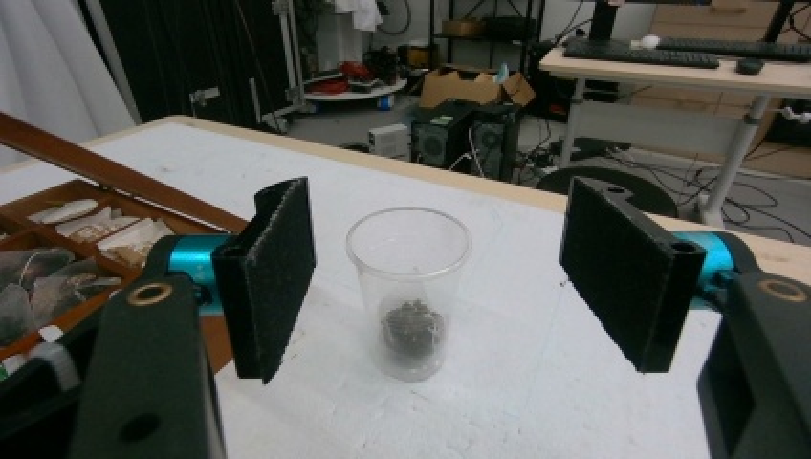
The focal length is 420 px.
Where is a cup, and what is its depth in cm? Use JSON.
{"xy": [406, 241], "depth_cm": 26.2}
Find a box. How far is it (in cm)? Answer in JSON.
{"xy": [463, 83], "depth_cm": 253.5}
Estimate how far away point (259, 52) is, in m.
2.158
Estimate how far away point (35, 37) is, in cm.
146.1
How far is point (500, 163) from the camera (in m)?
1.842
